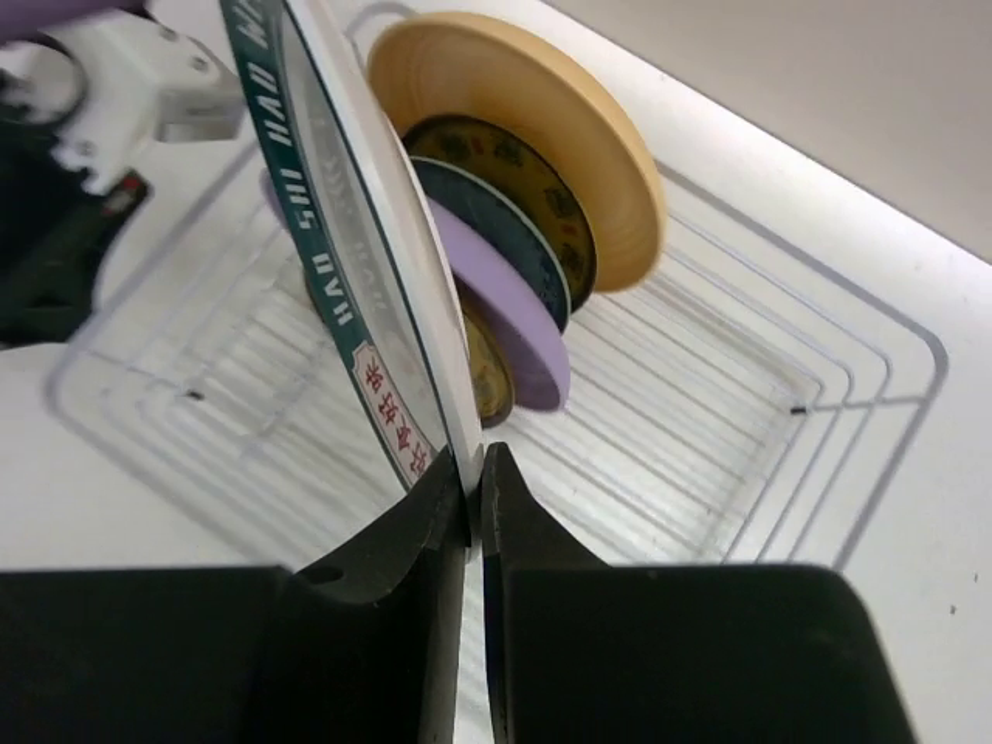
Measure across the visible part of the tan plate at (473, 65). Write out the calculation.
Physical size ≈ 16.1 cm
Edge pixels: (395, 25), (663, 236)
Apparent size = √((663 - 395)² + (236 - 25)²) = 341 px
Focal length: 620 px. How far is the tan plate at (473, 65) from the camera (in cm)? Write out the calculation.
Distance = focal length × physical size / apparent size = 620 × 16.1 / 341 = 29.3 cm
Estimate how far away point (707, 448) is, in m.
0.432
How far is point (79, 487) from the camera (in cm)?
41.1
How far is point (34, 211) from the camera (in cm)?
22.8
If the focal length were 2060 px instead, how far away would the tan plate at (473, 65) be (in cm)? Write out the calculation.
Distance = focal length × physical size / apparent size = 2060 × 16.1 / 341 = 97.3 cm
